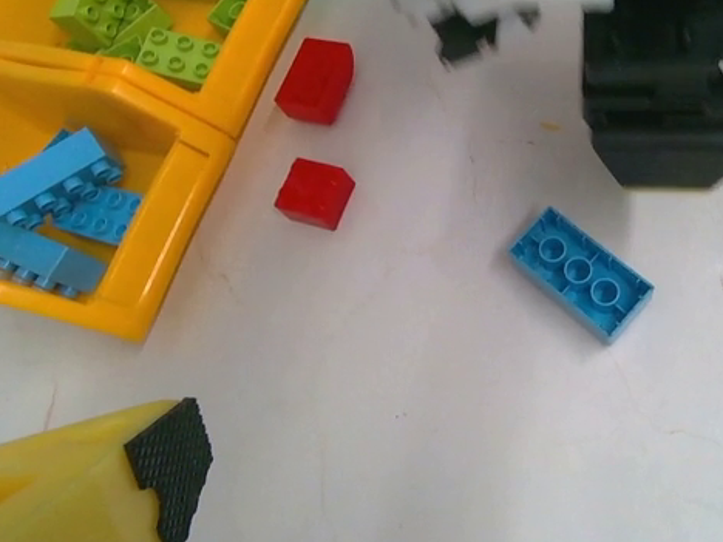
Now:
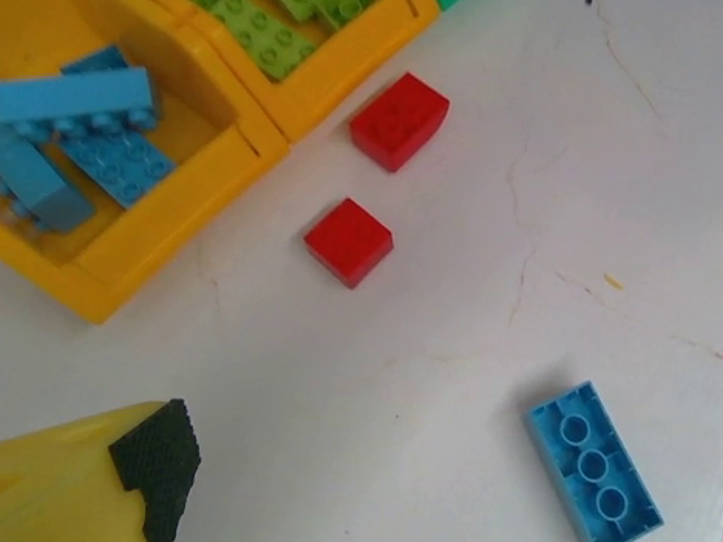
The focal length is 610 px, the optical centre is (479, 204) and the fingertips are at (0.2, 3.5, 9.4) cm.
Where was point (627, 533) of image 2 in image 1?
[628, 309]
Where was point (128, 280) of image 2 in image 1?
[146, 297]
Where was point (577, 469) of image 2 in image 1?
[566, 279]
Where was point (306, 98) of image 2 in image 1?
[227, 92]
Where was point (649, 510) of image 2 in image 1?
[638, 282]
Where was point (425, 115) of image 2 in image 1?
[332, 64]
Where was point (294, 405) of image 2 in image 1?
[323, 339]
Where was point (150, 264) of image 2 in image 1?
[159, 277]
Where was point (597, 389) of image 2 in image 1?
[559, 210]
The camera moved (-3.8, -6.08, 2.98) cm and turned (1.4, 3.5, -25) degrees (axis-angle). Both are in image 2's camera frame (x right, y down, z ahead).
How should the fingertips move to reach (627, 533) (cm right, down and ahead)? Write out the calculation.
In image 1: (628, 309)
Lens distortion: small
Without the rotation = (628, 309) rotated by (-1.4, -3.5, 25) degrees = (530, 368)
Parallax in y = 368 - 533 = -165 px
Pixels from centre = 368 - 204 = 164 px
Depth = (focal length · move down - pixels from centre · move ahead) / parallax = (610 · (-6.08) - 164 · 2.98) / (-165) = (-3708.8 - 488.72) / (-165) = -4197.52 / (-165) = 25.4 cm
Right of the camera ≈ 6.3 cm
Down from the camera ≈ 13.8 cm
Offset = (right, down, depth) - fingertips = (6.3, 13.8, 25.4) - (0.2, 3.5, 9.4) = (6.1, 10.3, 16.0) cm
Is that point where the fingertips would close? no
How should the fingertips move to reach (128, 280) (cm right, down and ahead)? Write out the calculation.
In image 1: (146, 297)
Lens distortion: small
Without the rotation = (146, 297) rotated by (-1.4, -3.5, 25) degrees = (85, 152)
Parallax in y = 152 - 280 = -128 px
Pixels from centre = 152 - 204 = -52 px
Depth = (focal length · move down - pixels from centre · move ahead) / parallax = (610 · (-6.08) - (-52) · 2.98) / (-128) = (-3708.8 - (-154.96)) / (-128) = -3553.84 / (-128) = 27.8 cm
Right of the camera ≈ -16.2 cm
Down from the camera ≈ 3.5 cm
Offset = (right, down, depth) - fingertips = (-16.2, 3.5, 27.8) - (0.2, 3.5, 9.4) = (-16.4, 0.0, 18.4) cm
Is that point where the fingertips would close? no
